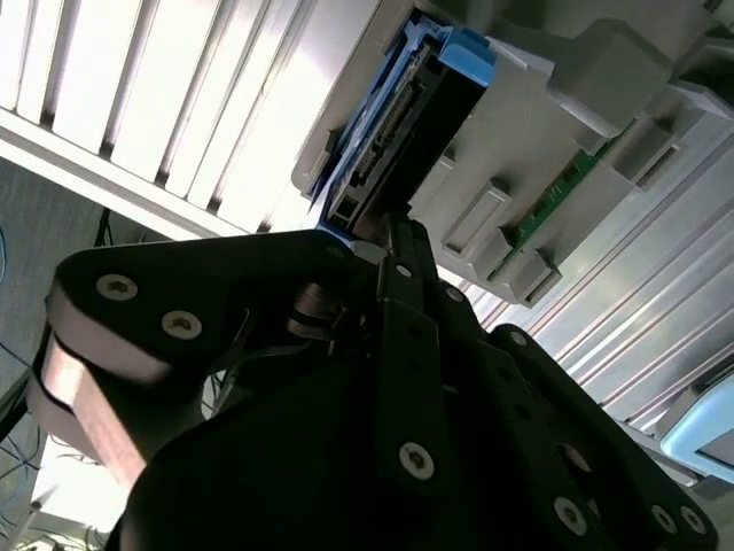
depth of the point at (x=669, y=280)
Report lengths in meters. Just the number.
0.356
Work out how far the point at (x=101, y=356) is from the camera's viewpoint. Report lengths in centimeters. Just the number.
7.0
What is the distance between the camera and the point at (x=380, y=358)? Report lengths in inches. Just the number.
3.3
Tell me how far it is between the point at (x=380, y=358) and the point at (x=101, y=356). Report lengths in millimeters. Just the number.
46
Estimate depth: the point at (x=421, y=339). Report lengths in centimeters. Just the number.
9.3
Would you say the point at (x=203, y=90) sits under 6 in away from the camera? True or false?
False
